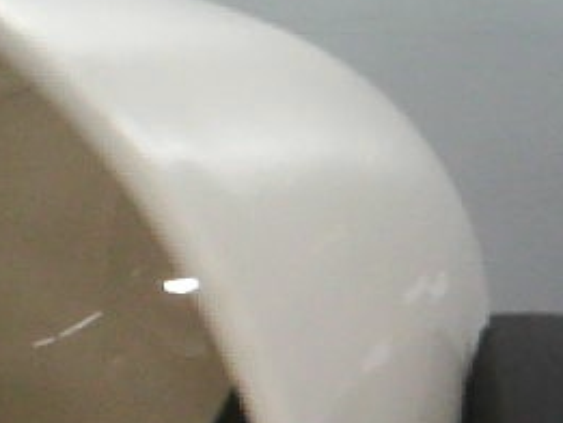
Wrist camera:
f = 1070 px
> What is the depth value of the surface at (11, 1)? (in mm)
The distance from the camera to the surface at (11, 1) is 86 mm.
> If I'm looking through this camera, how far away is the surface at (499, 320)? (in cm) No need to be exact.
From where the picture was taken, the surface at (499, 320) is about 12 cm away.
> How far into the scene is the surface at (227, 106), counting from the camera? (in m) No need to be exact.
From the viewpoint of this photo, the surface at (227, 106) is 0.10 m away.
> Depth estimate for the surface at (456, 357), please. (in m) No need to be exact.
The camera is separated from the surface at (456, 357) by 0.11 m.
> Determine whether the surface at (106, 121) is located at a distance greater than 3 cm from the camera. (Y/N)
Y
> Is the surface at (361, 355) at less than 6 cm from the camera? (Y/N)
N
